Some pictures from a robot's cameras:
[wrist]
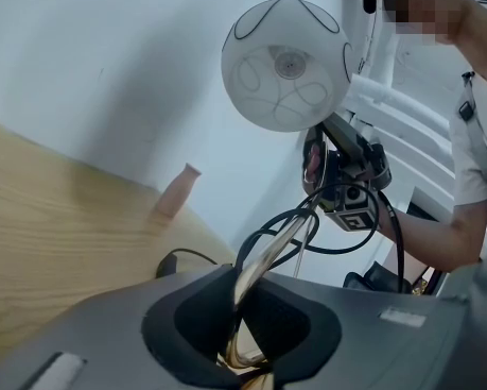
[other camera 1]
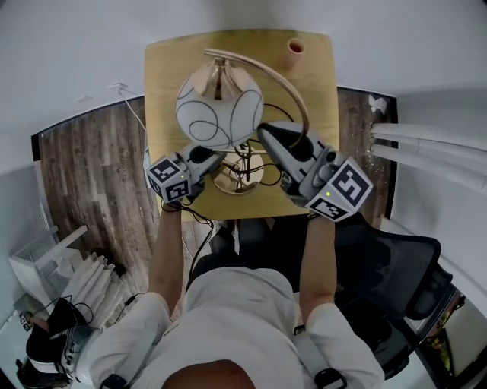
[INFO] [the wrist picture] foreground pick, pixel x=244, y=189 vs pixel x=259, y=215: Pixel x=244, y=189.
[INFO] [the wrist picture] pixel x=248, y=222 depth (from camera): 1410 millimetres.
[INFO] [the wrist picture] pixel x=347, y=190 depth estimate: 203 millimetres.
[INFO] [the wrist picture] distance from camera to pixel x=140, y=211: 291 millimetres.
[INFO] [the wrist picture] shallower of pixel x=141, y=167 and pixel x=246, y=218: Pixel x=141, y=167.
